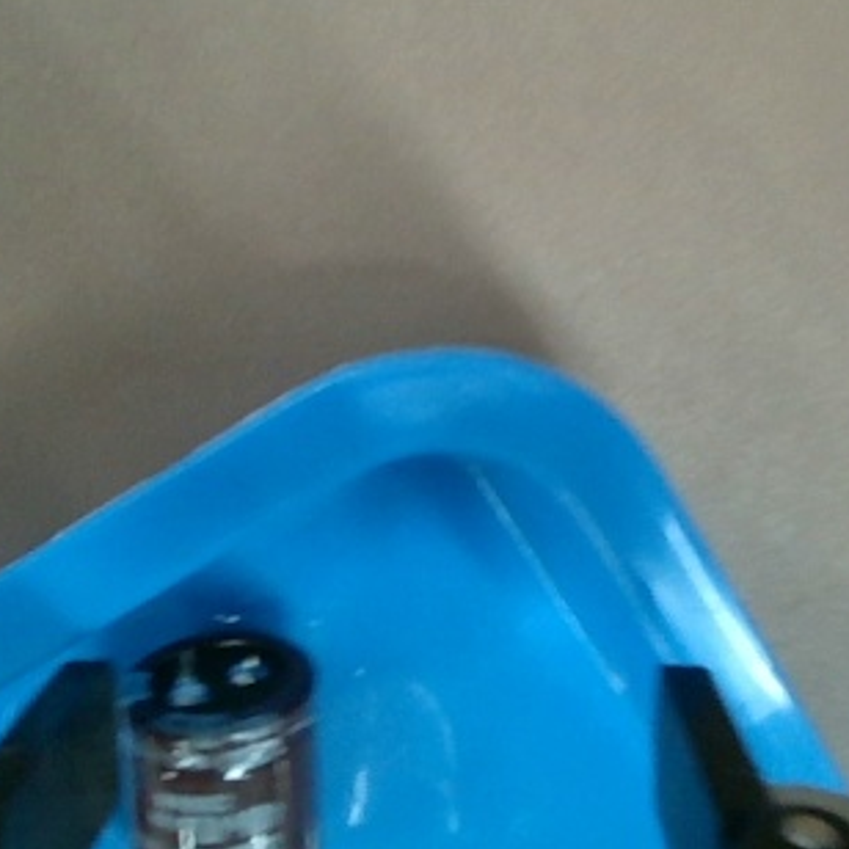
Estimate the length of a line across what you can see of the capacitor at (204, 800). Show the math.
Actual size ~ 2.5 cm
Endpoints: (136, 800), (315, 800)
Size in the image = 315 - 136 = 179 px
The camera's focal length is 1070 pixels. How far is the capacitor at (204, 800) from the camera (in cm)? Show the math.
Depth = focal length * actual size / size in the image = 1070 * 2.5 / 179 = 14.9 cm
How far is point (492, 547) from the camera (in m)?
0.178
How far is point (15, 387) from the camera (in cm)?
16.8
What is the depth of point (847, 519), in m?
0.189
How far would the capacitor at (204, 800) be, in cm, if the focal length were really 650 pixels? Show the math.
Depth = focal length * actual size / size in the image = 650 * 2.5 / 179 = 9.1 cm
